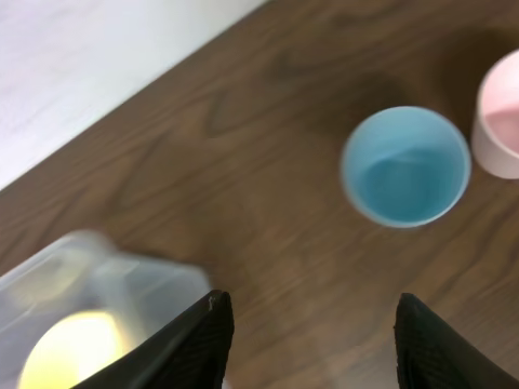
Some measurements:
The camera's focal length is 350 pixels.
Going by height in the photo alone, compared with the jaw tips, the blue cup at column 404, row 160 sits higher.
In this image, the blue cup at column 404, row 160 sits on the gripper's right.
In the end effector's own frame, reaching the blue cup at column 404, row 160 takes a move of 0.079 m right, 0.027 m down and 0.210 m forward.
